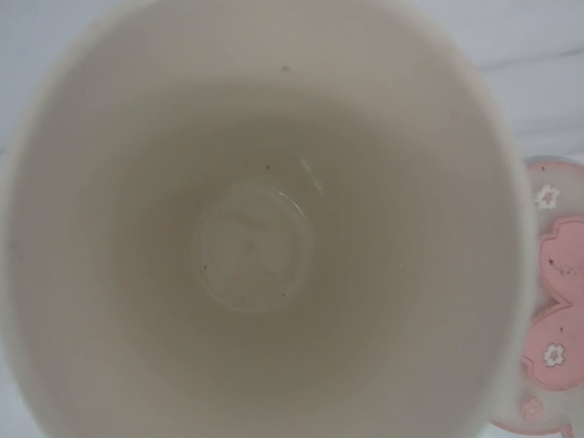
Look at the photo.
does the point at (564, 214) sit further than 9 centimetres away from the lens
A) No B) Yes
B)
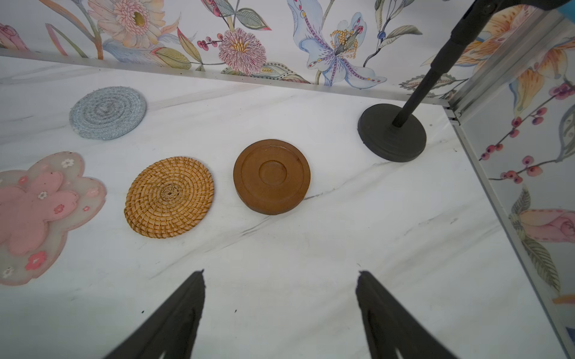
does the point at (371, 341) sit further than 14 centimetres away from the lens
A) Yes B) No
B)
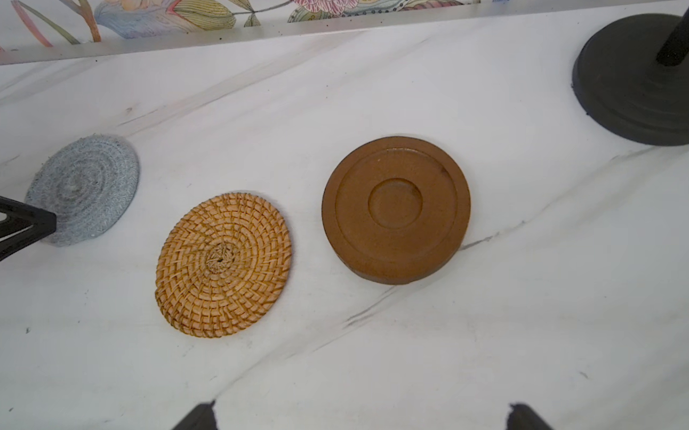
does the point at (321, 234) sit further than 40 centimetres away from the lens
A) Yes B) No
B)
